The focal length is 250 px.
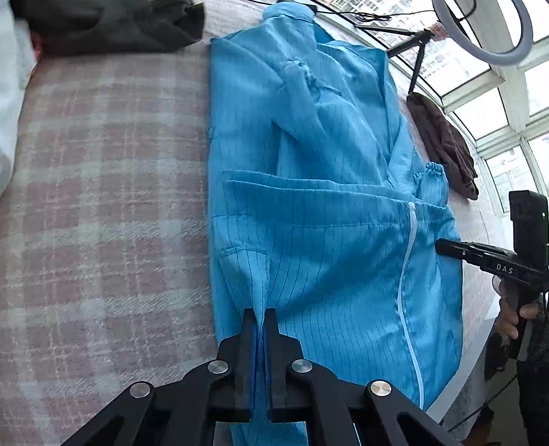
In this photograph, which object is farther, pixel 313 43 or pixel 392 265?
pixel 313 43

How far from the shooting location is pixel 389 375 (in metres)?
0.159

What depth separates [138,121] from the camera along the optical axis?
0.141m

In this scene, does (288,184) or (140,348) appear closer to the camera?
(140,348)

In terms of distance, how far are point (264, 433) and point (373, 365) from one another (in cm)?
9.6

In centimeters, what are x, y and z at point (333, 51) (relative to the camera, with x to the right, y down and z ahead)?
(8.0, -23.1, 27.6)

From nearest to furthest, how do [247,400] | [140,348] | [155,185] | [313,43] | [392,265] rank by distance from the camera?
[247,400]
[140,348]
[155,185]
[392,265]
[313,43]

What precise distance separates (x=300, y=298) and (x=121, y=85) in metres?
0.192

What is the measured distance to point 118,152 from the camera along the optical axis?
0.128 m

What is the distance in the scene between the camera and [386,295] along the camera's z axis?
18.3cm

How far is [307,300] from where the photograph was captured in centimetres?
14.5

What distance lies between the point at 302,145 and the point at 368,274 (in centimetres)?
10.3

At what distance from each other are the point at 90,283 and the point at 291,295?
0.108 metres

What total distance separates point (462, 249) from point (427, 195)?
72mm

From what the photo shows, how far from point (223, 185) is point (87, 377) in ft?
0.412

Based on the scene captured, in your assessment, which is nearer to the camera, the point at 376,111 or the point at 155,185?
the point at 155,185

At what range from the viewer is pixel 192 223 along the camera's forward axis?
0.139m

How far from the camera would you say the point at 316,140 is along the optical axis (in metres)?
0.171

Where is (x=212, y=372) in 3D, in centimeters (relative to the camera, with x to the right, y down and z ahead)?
(-1.9, 4.6, 6.7)

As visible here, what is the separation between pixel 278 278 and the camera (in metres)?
0.137

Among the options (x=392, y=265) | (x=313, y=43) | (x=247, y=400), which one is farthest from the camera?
(x=313, y=43)

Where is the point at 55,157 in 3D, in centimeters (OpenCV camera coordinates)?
(-12.7, -4.3, 10.5)

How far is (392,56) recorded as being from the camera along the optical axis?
0.358 metres
